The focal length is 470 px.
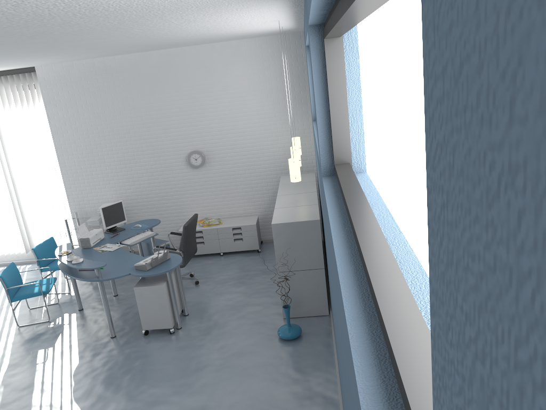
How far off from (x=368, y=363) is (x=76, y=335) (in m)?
5.22

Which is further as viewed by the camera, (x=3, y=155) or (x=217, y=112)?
(x=3, y=155)

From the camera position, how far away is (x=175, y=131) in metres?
7.44

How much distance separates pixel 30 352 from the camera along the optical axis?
5.35m

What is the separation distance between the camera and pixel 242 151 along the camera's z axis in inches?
294

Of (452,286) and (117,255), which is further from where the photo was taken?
(117,255)

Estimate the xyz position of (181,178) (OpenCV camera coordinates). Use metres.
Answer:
(-1.49, -0.43, 7.66)

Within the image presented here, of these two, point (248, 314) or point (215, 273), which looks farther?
point (215, 273)

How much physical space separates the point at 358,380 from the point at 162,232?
7118 mm

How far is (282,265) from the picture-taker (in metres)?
5.21

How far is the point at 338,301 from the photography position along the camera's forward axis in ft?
6.87

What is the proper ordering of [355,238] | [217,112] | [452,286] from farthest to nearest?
[217,112] → [355,238] → [452,286]

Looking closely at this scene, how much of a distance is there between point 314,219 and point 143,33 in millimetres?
2512

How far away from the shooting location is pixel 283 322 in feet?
17.5

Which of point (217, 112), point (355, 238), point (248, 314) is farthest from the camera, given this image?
point (217, 112)

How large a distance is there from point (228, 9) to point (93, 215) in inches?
196

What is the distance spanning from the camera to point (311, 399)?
404 centimetres

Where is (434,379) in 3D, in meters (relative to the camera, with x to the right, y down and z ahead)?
(0.09, 0.09, 0.26)

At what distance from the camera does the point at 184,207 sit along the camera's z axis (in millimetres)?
7794

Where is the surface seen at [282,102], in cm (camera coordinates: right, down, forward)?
(15, -157, 721)

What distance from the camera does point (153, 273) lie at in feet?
16.9

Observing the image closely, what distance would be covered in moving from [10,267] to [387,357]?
6.18m

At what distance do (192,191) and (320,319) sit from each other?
134 inches
